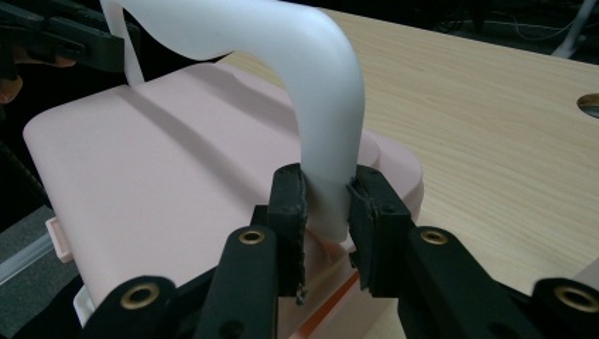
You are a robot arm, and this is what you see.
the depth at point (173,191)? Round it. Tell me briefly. Its depth is about 6 inches.
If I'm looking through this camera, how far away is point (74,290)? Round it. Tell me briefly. The camera is 15 inches from point (74,290).
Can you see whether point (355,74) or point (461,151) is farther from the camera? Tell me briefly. Point (461,151).
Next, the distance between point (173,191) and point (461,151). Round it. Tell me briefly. Looks like 12 inches.
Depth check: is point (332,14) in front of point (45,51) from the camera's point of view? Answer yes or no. No
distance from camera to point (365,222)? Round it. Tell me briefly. It's roughly 3 inches from the lens.
